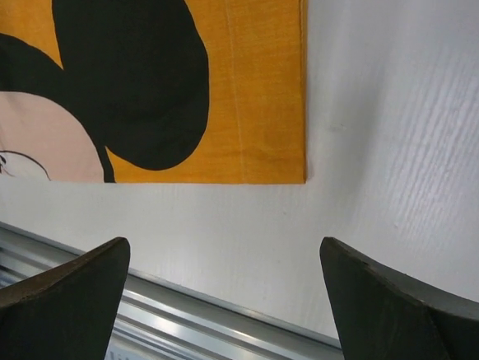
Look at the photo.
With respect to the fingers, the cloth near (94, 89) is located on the left.
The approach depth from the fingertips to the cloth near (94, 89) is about 158 millimeters.
